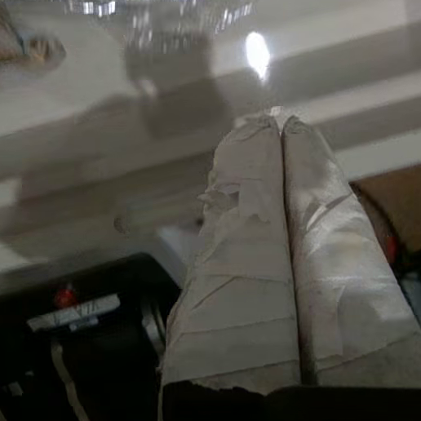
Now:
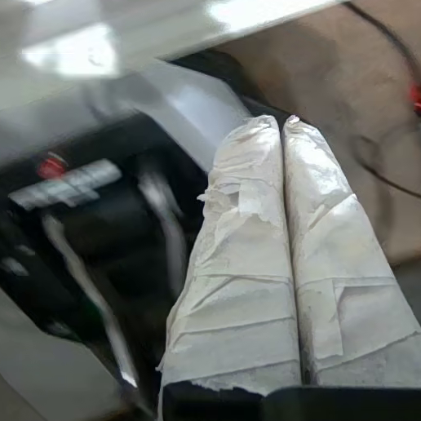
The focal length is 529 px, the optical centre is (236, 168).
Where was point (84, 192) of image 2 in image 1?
[86, 317]
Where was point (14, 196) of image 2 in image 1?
[30, 321]
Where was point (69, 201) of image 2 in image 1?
[72, 324]
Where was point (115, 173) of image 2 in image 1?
[116, 302]
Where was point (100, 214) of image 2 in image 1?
[99, 342]
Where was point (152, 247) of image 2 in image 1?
[143, 380]
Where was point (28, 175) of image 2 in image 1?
[45, 304]
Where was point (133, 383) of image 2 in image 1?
out of view
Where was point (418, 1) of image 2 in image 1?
[392, 171]
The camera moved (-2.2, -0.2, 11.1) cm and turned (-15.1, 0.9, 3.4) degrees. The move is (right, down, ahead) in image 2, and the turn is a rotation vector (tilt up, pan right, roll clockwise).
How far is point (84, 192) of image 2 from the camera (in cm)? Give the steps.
In image 1: (86, 317)
Lens distortion: small
Corrected for the turn = (86, 317) rotated by (15.1, -0.9, -3.4) degrees = (88, 183)
Disparity in y = 183 - 192 = -9 px, too small to triangulate
Estimated depth ≈ 65.0 cm
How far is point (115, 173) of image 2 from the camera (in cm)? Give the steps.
In image 1: (116, 302)
Lens distortion: small
Corrected for the turn = (116, 302) rotated by (15.1, -0.9, -3.4) degrees = (115, 167)
Disparity in y = 167 - 173 = -6 px, too small to triangulate
Estimated depth ≈ 64.1 cm
